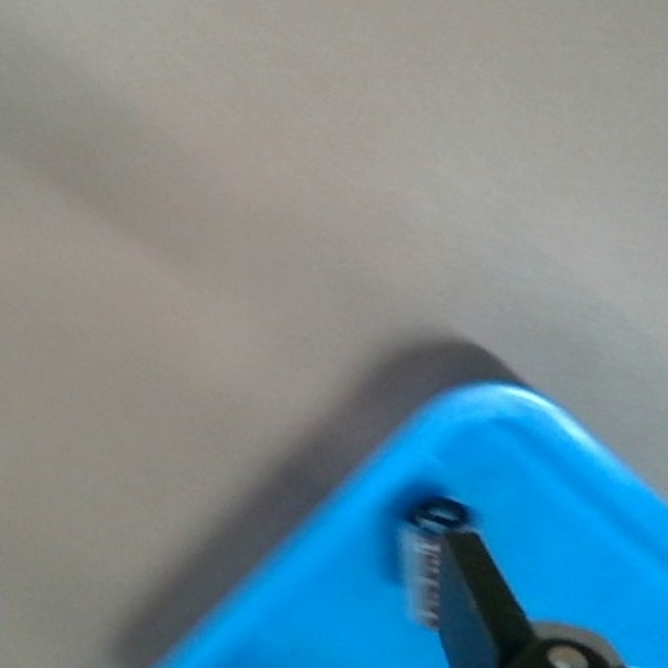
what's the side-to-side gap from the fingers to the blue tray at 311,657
32mm to the right
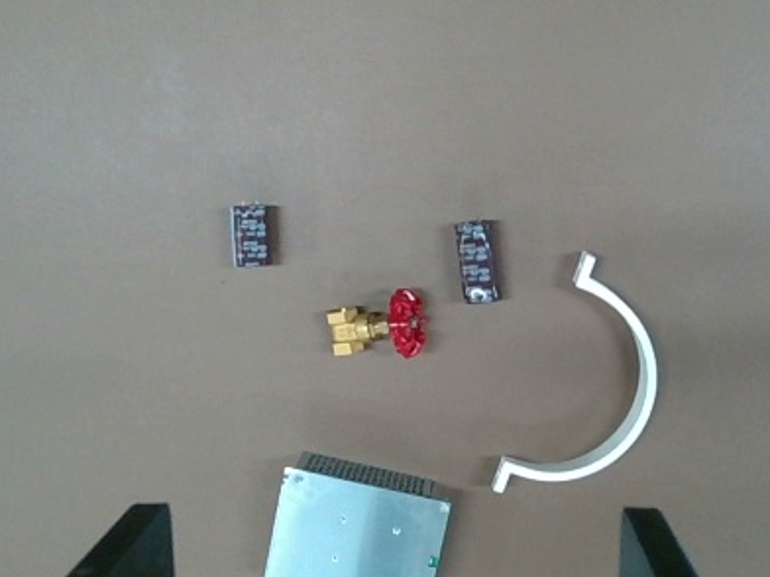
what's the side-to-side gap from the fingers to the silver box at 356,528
57mm to the left
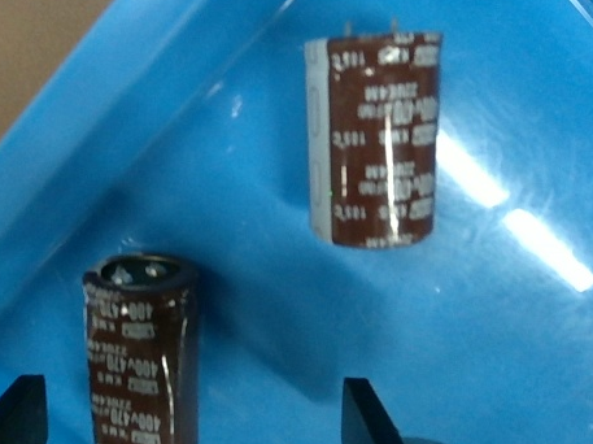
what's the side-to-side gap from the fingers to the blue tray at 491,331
88mm to the right
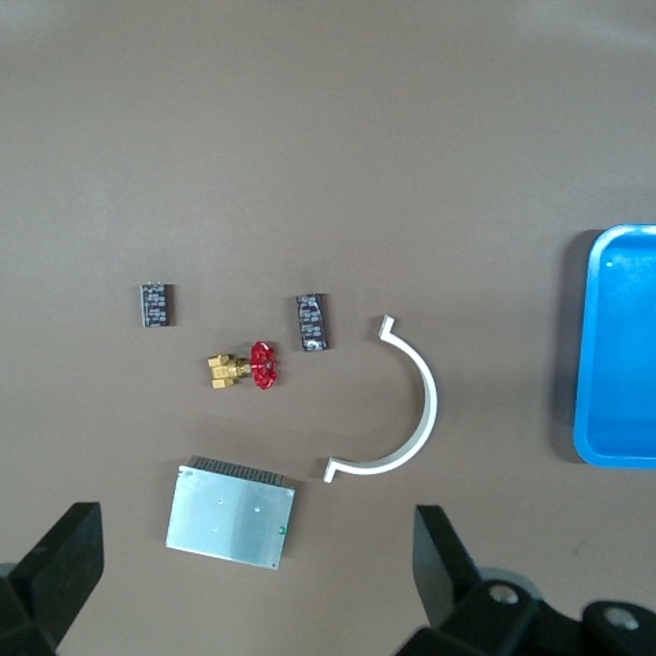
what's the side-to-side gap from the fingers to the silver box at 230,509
58mm to the left
